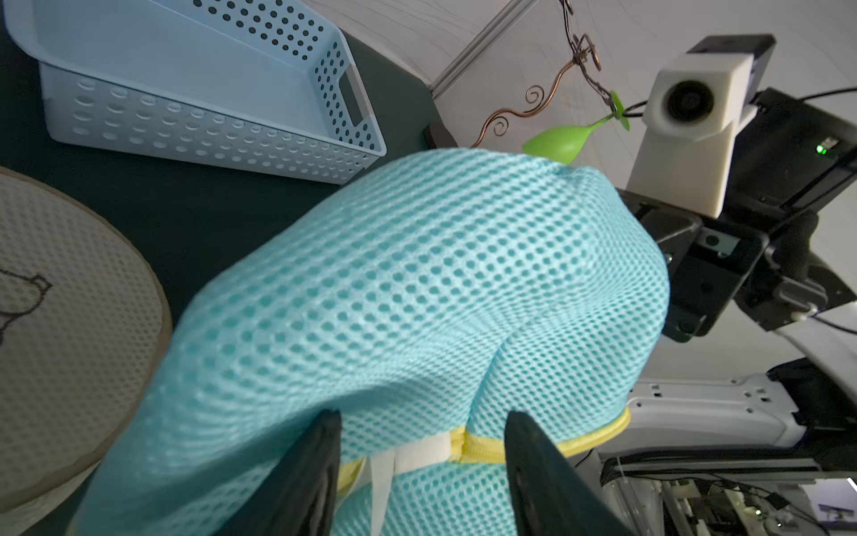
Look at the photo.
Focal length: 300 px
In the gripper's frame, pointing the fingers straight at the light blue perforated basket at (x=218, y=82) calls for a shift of 232 millimetres left and 101 millimetres up.
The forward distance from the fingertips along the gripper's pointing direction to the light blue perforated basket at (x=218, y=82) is 326 millimetres.
